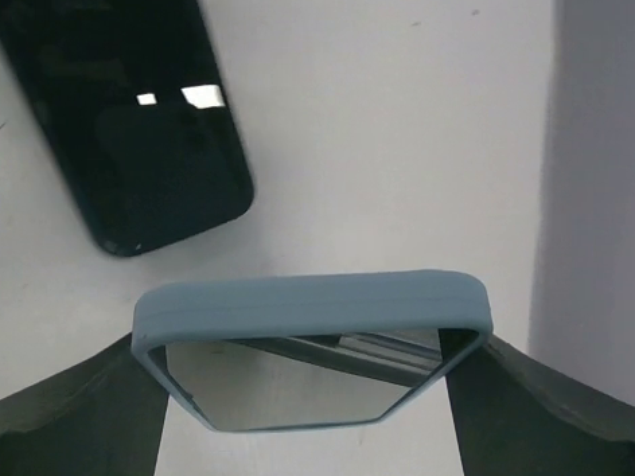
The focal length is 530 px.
What's the depth of the blue-grey case @ x=311, y=318 in this frame, in centimetres? Depth: 9.7 centimeters.
How far from the camera would you say the surface at x=78, y=24 is, in centimetres? Roughly 19.8 centimeters from the viewpoint.
If you stretched a string from the surface at x=254, y=309 straight to the blue-grey case @ x=311, y=318, how long would it be, in centimetres? I get 1.1 centimeters.
Depth-wise, the surface at x=292, y=184 or the surface at x=254, y=309: which comes first? Going with the surface at x=254, y=309.
Say the depth of the surface at x=271, y=313. Measure in centimetres. It's 9.7 centimeters away.
Please tell me the depth of the surface at x=553, y=36 as seen from the camera. Measure in centimetres. It's 30.2 centimeters away.
What depth would a depth sensor at the camera report for the surface at x=345, y=336, in centimetres? It's 10.2 centimeters away.
